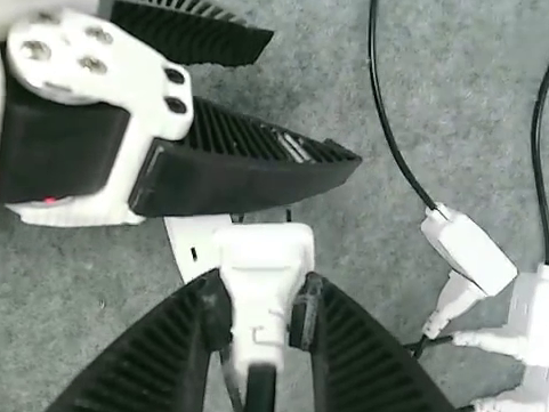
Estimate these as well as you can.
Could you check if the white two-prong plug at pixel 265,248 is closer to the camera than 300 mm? yes
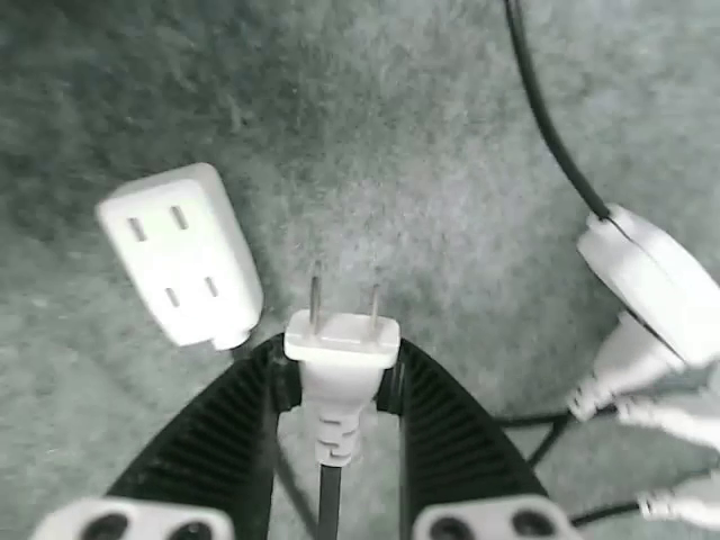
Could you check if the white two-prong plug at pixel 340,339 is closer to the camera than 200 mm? yes
